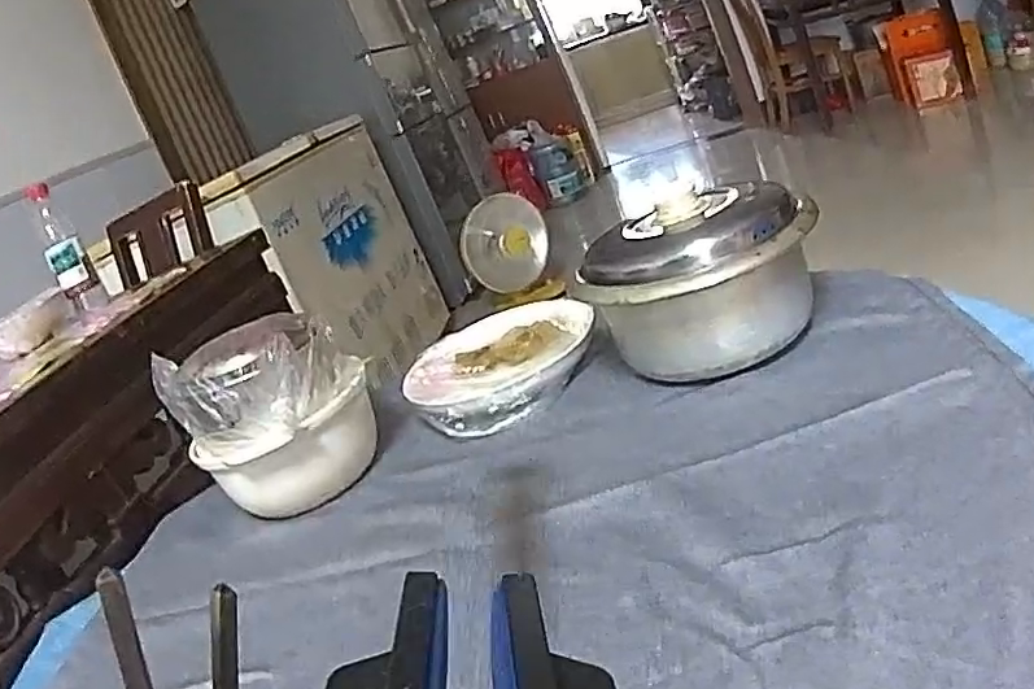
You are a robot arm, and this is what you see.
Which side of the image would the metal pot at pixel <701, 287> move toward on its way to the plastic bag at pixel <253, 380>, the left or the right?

Left

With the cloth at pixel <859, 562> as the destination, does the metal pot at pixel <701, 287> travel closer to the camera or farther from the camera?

Closer

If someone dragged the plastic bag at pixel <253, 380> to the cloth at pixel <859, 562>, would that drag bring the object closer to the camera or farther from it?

Closer

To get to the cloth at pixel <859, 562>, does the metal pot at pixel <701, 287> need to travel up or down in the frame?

Down

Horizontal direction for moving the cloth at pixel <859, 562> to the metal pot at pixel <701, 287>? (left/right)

Left

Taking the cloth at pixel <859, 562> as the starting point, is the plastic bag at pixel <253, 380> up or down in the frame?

Up

